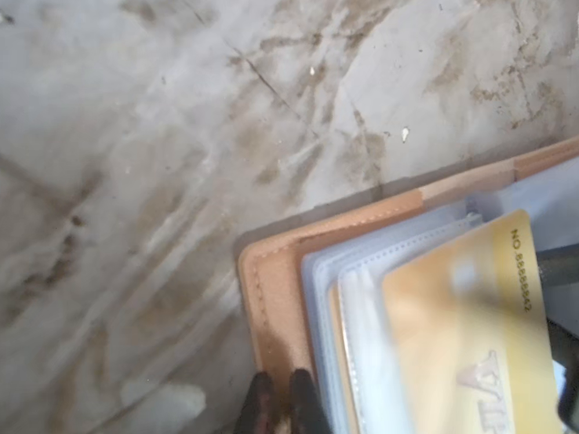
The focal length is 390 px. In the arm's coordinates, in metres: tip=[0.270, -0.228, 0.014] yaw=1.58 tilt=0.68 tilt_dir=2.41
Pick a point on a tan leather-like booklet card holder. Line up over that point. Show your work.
Tan leather-like booklet card holder: pixel (275, 291)
Where the gripper would land: (266, 389)
Offset right in the picture ≈ 0.000 m
Offset up in the picture ≈ 0.024 m
Picture right, in the arm's axes = (cos(yaw), sin(yaw)) = (cos(1.58), sin(1.58)) = (-0.009, 1.000)
Picture up, in the arm's axes = (-sin(yaw), cos(yaw)) = (-1.000, -0.009)
Move = offset right × picture right + offset up × picture up = 0.000 × (-0.009, 1.000) + 0.024 × (-1.000, -0.009) = (-0.024, 0.000) m
Goal = tip + move = (0.270, -0.228) + (-0.024, 0.000) = (0.246, -0.228) m
Length of the move = √((-0.024)² + 0.000²) = 0.024 m
Lined up already (within 0.02 m)? 0.024 ≥ 0.02, so no
